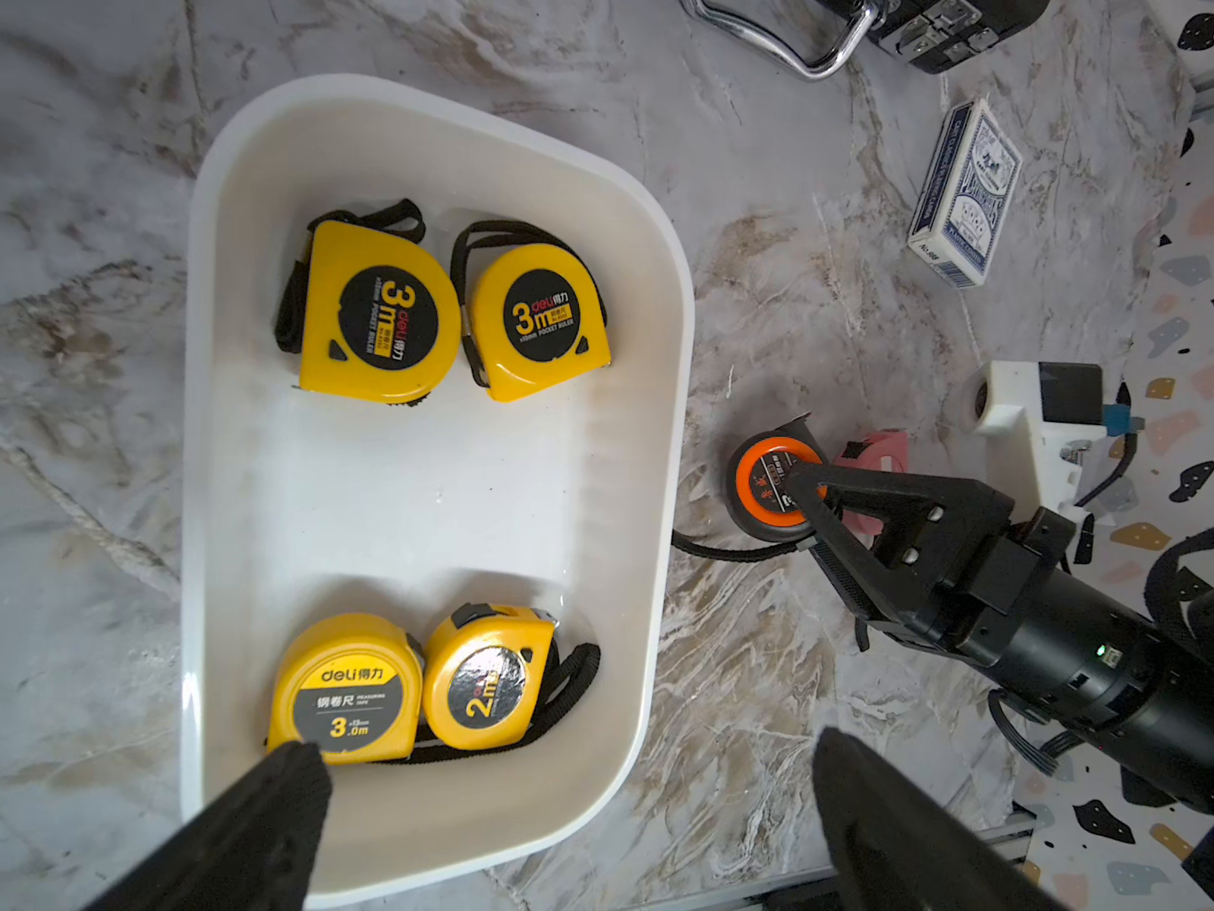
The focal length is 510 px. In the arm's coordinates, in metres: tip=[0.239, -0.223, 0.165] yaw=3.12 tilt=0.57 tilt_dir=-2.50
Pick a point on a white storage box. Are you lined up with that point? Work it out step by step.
White storage box: at (399, 514)
Going straight down, the gripper lands at: (419, 552)
Gap right in the image ~ -0.008 m
Gap up in the image ~ 0.017 m
Image right, in the arm's axes = (cos(yaw), sin(yaw)) = (cos(3.12), sin(3.12)) = (-1.000, 0.022)
Image up, in the arm's axes = (-sin(yaw), cos(yaw)) = (-0.022, -1.000)
Move = gap right * image right + gap up * image up = -0.008 * (-1.000, 0.022) + 0.017 * (-0.022, -1.000) = (0.008, -0.017) m
Target = tip + move = (0.239, -0.223) + (0.008, -0.017) = (0.247, -0.240) m
Distance to move = sqrt(0.008**2 + (-0.017)**2) = 0.019 m
Lined up (within 0.02 m)? 0.019 < 0.02, so yes
